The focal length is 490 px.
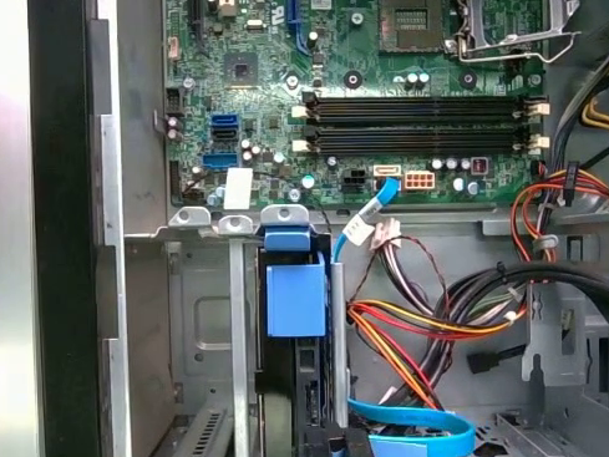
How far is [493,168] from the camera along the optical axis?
1.058 ft

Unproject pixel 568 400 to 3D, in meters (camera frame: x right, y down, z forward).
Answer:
(0.162, 0.105, 0.293)

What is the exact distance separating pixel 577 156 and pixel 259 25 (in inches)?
8.95

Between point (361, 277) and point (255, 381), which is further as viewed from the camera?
point (361, 277)

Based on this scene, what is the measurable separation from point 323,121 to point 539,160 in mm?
143

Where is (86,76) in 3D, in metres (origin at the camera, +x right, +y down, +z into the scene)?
(-0.071, -0.049, 0.163)

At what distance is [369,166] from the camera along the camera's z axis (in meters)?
0.32

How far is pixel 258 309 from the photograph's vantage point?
0.595 ft

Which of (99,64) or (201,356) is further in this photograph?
(201,356)

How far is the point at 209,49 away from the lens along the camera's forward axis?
32.1 centimetres

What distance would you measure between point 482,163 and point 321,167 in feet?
0.34

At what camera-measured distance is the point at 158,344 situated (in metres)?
0.29

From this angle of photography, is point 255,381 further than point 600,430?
No

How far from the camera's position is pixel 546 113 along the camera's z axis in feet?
1.01

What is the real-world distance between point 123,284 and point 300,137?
7.07 inches

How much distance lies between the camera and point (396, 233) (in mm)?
320

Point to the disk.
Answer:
(295,310)

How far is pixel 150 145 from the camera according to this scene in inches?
11.36
